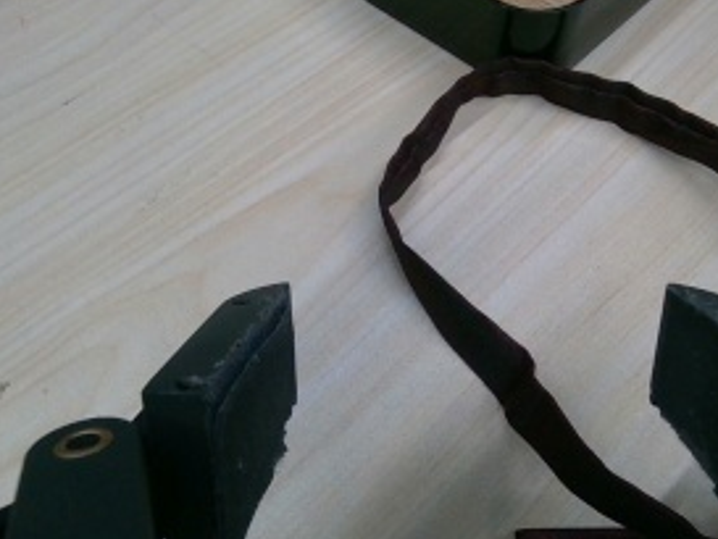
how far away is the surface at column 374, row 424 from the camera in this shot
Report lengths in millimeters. around 143 mm
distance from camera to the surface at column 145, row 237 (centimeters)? around 18.0 cm
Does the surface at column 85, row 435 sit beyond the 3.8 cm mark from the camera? yes
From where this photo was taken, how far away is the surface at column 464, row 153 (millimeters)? around 181 mm
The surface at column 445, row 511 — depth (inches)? around 5.2 in
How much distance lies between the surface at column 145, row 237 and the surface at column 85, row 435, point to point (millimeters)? around 116 mm
